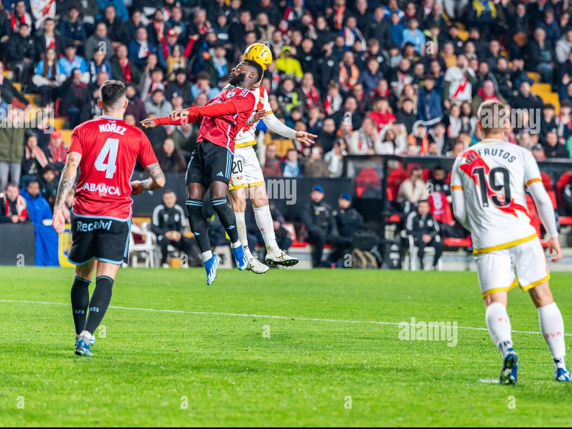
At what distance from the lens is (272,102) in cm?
2492

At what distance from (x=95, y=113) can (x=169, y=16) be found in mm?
4203

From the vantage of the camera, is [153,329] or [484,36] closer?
[153,329]

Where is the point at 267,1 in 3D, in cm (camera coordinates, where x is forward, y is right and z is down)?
(2756, -48, -536)

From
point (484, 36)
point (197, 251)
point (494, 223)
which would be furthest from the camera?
point (484, 36)

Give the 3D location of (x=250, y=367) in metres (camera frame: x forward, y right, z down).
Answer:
(8.43, -0.28, 1.18)

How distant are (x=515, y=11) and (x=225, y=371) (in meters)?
25.7

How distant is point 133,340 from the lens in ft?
33.5

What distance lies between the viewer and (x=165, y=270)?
22.1m

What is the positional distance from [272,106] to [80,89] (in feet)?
14.1

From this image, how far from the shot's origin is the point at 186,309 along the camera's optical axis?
45.2 feet

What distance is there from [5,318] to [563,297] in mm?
9063

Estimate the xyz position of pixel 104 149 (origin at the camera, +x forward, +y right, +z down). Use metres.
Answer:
(8.77, -1.46, -0.52)

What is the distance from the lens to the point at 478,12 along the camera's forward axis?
104ft

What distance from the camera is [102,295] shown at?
29.2 feet

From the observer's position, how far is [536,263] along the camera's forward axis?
25.9 ft

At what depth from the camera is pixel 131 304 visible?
14520mm

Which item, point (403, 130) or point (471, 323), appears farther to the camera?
point (403, 130)

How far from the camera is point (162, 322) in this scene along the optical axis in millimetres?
12039

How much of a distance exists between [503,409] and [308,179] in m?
17.8

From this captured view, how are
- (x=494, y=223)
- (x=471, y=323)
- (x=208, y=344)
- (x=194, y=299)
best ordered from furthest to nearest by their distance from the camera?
(x=194, y=299), (x=471, y=323), (x=208, y=344), (x=494, y=223)

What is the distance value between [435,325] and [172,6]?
54.4 feet

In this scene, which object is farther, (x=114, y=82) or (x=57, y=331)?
(x=57, y=331)
